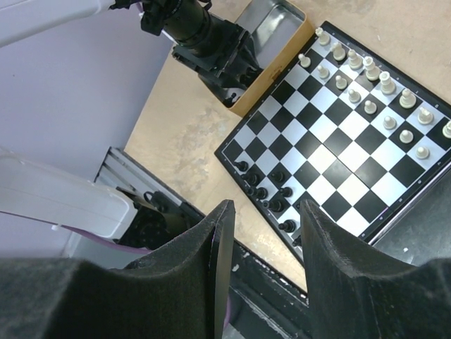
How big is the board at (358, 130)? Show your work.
True size ≈ 27.2 cm
Endpoints: (275, 230), (406, 75)
Size in the image = √((406 − 275)² + (230 − 75)²) = 203 px
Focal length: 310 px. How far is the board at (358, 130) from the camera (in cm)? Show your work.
Depth = focal length × true size ÷ size in the image = 310 × 27.2 ÷ 203 = 41.5 cm
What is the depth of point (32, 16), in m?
0.255
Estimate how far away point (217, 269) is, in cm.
9.6
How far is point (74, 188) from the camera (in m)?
0.344
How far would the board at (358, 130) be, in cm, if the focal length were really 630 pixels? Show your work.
Depth = focal length × true size ÷ size in the image = 630 × 27.2 ÷ 203 = 84.4 cm
